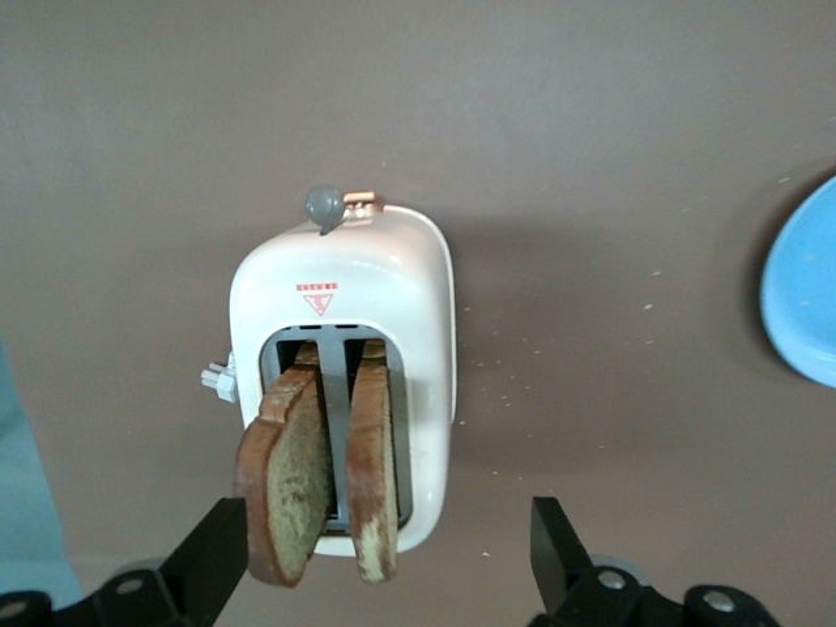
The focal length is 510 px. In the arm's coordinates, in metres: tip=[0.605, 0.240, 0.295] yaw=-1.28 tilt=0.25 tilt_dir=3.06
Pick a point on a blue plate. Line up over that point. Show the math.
Blue plate: at (800, 273)
Spot straight below the gripper: (427, 348)
Offset right in the picture: about 0.296 m
Offset up in the picture: about 0.010 m
Picture right, in the arm's axes = (cos(yaw), sin(yaw)) = (cos(-1.28), sin(-1.28)) = (0.287, -0.958)
Picture up, in the arm's axes = (-sin(yaw), cos(yaw)) = (0.958, 0.287)
Move = offset right * picture right + offset up * picture up = 0.296 * (0.287, -0.958) + 0.010 * (0.958, 0.287) = (0.095, -0.281) m
Target = tip + move = (0.605, 0.240) + (0.095, -0.281) = (0.700, -0.041) m
Distance to move = sqrt(0.095^2 + (-0.281)^2) = 0.297 m
Lined up already (within 0.02 m)? 0.297 >= 0.02, so no
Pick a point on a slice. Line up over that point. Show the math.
Slice: at (370, 457)
Spot straight below the gripper: (427, 348)
Offset right in the picture: about -0.022 m
Offset up in the picture: about -0.030 m
Picture right, in the arm's axes = (cos(yaw), sin(yaw)) = (cos(-1.28), sin(-1.28)) = (0.287, -0.958)
Picture up, in the arm's axes = (-sin(yaw), cos(yaw)) = (0.958, 0.287)
Move = offset right * picture right + offset up * picture up = -0.022 * (0.287, -0.958) + (-0.030) * (0.958, 0.287) = (-0.035, 0.012) m
Target = tip + move = (0.605, 0.240) + (-0.035, 0.012) = (0.570, 0.252) m
Distance to move = sqrt((-0.035)^2 + 0.012^2) = 0.037 m
Lined up already (within 0.02 m)? 0.037 >= 0.02, so no
